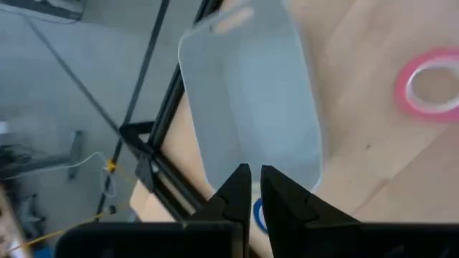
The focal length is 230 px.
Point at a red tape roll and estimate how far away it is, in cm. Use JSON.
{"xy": [442, 57], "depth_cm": 20.3}
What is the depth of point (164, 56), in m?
1.56
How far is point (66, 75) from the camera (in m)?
2.43
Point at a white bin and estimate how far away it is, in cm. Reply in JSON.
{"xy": [242, 61], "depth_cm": 31.3}
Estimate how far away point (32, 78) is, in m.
2.92
